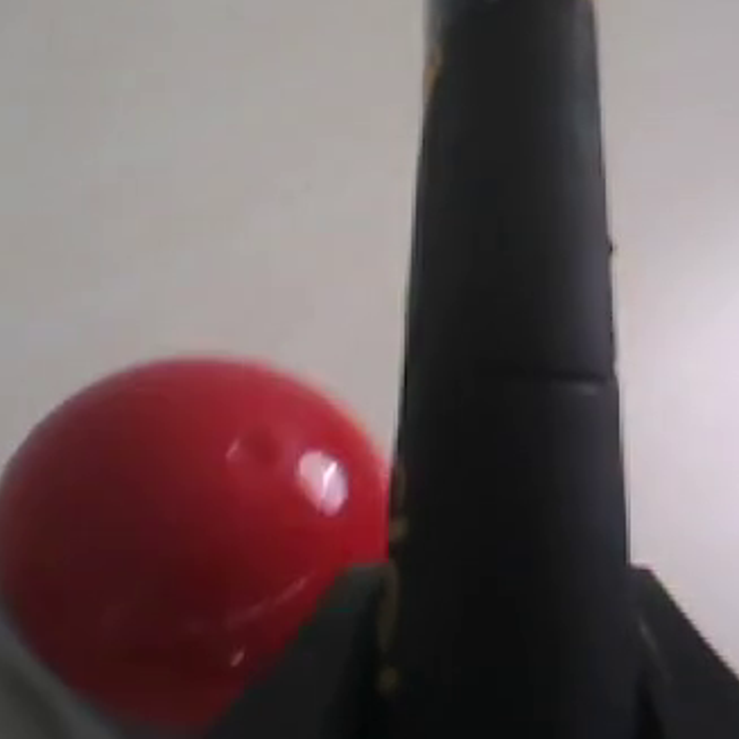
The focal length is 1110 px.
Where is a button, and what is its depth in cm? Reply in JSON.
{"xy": [184, 534], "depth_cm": 21.5}
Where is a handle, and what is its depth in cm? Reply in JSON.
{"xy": [509, 353], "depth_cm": 8.8}
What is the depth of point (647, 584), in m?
0.11
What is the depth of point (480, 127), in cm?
9.6
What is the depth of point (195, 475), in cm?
22.3
